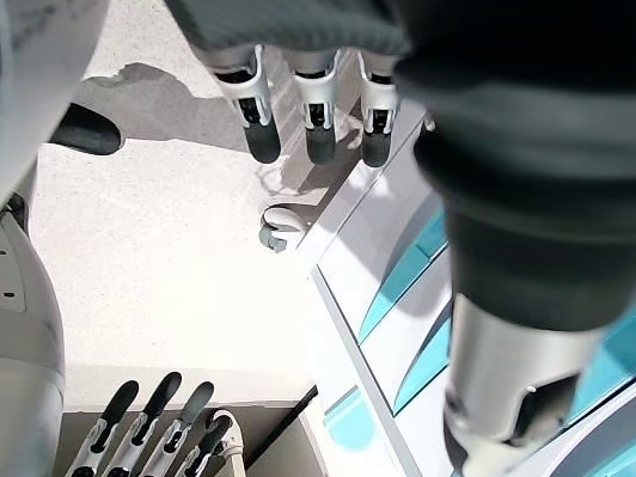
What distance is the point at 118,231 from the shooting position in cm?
77.9

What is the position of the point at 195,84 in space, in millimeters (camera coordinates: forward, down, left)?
(677, -268, 214)

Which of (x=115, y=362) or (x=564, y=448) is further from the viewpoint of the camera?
(x=115, y=362)

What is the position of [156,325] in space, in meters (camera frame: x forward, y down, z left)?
(0.953, 0.225, 0.417)

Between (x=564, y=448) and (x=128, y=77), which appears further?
(x=128, y=77)

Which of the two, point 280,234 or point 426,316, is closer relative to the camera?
point 426,316

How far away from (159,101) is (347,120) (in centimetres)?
35.3

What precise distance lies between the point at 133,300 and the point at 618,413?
0.913 meters

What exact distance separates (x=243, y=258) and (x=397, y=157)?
49.3cm

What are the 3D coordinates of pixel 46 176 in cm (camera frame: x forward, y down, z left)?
(67.9, -10.6, 47.4)

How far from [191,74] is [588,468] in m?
0.750

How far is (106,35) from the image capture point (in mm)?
602

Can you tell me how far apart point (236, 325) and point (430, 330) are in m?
0.728

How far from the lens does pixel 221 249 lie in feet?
2.919

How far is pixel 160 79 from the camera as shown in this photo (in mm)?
656

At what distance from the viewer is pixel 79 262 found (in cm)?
78.8

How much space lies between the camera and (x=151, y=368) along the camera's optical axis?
1.039 meters

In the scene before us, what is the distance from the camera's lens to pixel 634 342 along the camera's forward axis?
0.948 ft

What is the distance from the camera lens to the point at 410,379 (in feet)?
1.507

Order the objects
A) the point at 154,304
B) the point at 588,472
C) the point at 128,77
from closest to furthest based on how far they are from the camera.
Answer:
the point at 588,472 → the point at 128,77 → the point at 154,304

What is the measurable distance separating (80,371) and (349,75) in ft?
3.139

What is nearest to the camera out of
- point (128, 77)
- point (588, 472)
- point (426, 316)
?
point (588, 472)

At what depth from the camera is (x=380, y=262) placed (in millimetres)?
563
